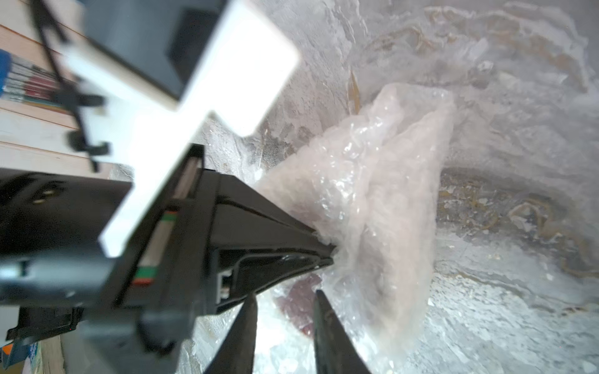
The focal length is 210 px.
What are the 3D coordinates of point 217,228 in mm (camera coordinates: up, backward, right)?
(-18, -92, -31)

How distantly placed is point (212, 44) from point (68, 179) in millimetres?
93

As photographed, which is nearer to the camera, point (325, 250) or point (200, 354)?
point (325, 250)

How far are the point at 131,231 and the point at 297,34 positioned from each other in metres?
0.28

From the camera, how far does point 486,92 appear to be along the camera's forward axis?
0.529 feet

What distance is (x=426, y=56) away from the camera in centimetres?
18.7

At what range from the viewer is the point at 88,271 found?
0.08m

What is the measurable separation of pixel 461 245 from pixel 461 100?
0.11 m

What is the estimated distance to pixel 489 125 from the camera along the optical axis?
158 mm

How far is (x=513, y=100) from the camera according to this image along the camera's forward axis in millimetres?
153

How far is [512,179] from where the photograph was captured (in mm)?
148

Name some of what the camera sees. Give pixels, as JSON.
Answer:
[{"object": "crinkled bubble wrap", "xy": [372, 194]}]

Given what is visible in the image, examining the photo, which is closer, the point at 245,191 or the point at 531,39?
the point at 245,191

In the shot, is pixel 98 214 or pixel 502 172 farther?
pixel 502 172

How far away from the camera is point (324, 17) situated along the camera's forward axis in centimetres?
24.9

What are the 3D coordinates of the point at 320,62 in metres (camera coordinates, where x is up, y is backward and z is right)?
(0.132, -0.244, 0.038)

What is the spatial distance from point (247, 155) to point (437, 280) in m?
0.24

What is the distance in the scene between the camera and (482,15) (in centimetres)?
16.9
